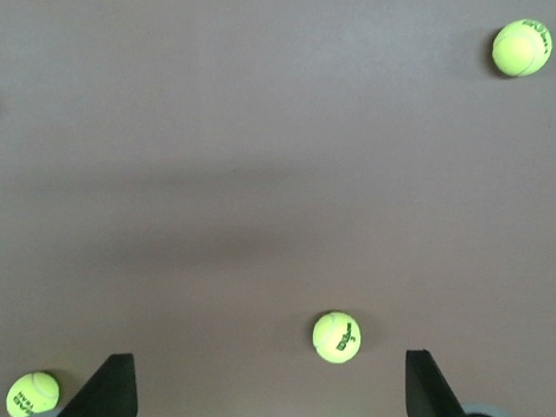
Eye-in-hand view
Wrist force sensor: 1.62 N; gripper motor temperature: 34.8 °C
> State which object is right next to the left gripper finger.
A tennis ball is next to the left gripper finger.
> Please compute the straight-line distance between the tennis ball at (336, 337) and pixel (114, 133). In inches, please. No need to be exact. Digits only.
16
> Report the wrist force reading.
1.62 N
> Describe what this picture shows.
Three yellow-green tennis balls lie spread out on a plain grey surface, with two dark gripper fingers at the bottom edge.
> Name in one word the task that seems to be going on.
Grasping
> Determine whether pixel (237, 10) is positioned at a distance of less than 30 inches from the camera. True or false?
True
